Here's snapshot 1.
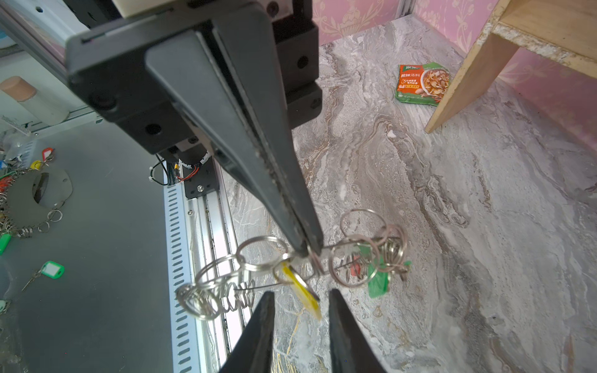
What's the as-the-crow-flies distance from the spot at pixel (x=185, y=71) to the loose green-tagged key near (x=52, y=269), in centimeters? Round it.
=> 58 cm or so.
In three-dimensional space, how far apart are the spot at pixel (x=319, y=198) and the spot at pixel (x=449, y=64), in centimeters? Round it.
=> Roughly 51 cm.
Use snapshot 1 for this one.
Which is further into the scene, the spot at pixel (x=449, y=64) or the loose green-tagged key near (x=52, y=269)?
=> My answer is the spot at pixel (x=449, y=64).
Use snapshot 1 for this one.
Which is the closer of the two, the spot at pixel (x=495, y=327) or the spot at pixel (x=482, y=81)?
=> It looks like the spot at pixel (x=495, y=327) is nearer.
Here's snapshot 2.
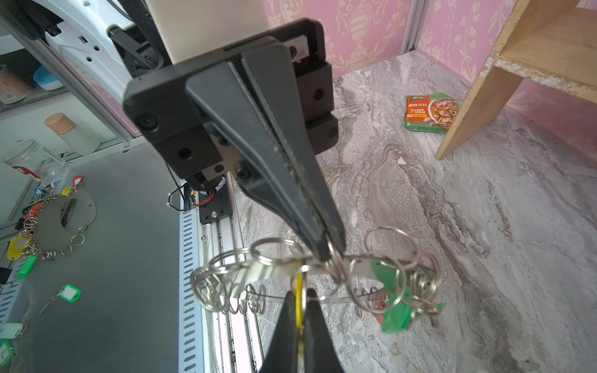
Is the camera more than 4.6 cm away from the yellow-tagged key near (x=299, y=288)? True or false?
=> True
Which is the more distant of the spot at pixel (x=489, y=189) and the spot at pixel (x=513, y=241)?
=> The spot at pixel (x=489, y=189) sits farther back.
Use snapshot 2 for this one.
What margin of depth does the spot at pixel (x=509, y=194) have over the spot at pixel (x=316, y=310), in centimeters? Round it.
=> The spot at pixel (x=509, y=194) is 33 cm farther back.
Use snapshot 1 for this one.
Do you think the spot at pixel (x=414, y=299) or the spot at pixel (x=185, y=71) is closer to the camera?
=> Pretty sure it's the spot at pixel (x=185, y=71).
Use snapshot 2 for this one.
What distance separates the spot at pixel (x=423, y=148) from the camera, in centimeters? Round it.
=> It's 50 cm away.
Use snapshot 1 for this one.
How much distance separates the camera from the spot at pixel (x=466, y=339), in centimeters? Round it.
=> 30 cm.
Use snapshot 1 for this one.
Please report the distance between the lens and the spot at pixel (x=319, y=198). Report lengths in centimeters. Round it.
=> It's roughly 42 cm from the lens.
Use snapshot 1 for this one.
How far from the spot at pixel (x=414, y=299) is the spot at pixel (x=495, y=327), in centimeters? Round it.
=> They're about 11 cm apart.
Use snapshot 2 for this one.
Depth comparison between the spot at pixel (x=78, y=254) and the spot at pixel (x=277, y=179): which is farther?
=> The spot at pixel (x=78, y=254) lies farther out.
